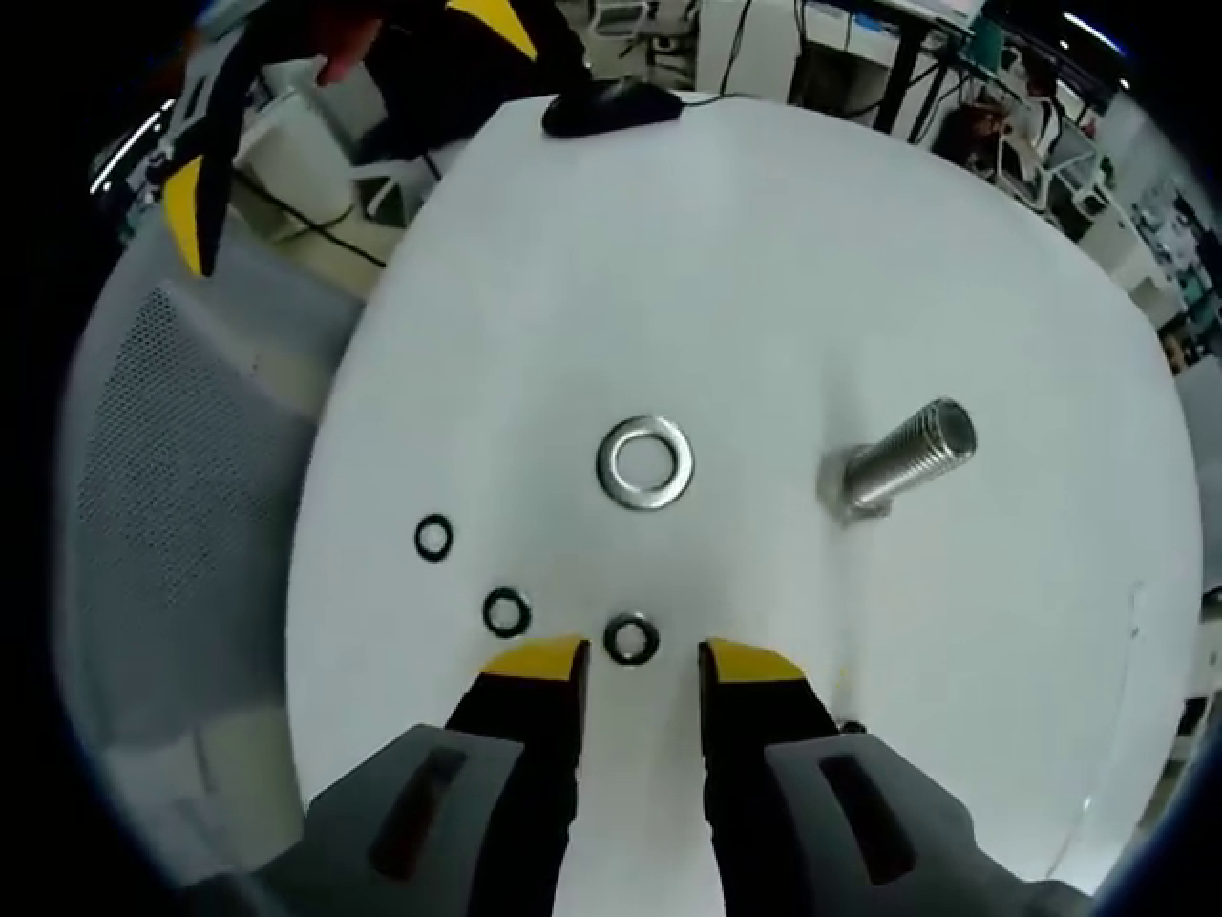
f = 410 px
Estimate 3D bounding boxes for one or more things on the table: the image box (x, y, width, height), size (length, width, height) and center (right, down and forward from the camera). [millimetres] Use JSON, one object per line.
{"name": "silver metal bolt", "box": [842, 399, 136, 117], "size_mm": [22, 19, 65], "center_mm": [87, 4, 106]}

